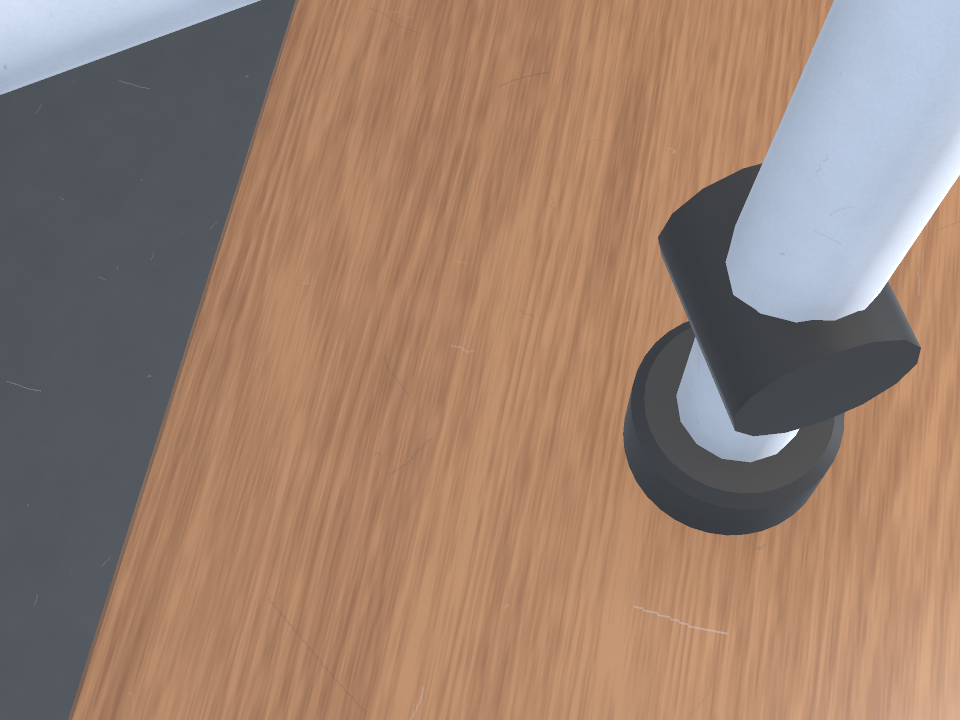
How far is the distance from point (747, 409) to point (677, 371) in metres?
0.090

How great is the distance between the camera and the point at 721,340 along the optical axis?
14.26 inches

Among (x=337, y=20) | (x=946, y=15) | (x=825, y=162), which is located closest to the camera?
(x=946, y=15)

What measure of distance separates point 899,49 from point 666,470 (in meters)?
0.204

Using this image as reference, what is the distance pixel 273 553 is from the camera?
46.0 centimetres

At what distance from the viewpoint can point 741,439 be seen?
16.54 inches

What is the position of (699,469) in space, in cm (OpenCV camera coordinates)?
(7.0, 3.5, 43.5)

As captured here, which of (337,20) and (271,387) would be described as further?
(337,20)

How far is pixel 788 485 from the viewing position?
1.421ft

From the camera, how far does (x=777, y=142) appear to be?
31.5cm

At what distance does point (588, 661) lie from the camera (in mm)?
444

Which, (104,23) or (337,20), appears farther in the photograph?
(337,20)

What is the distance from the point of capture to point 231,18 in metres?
1.647

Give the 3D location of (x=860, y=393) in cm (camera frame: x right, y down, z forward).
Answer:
(10.6, 0.9, 37.8)

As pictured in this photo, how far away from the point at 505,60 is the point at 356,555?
21.2 cm

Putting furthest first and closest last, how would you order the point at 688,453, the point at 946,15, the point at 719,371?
the point at 688,453 → the point at 719,371 → the point at 946,15

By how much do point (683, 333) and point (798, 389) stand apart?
0.099 m

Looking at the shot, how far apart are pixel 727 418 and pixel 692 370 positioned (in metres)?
0.018

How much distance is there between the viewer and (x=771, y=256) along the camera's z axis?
333 mm

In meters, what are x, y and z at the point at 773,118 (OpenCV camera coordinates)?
(0.115, -0.095, 0.534)

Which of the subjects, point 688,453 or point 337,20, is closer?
point 688,453

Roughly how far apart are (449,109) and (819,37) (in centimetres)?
26.2

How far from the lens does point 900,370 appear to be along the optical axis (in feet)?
1.216
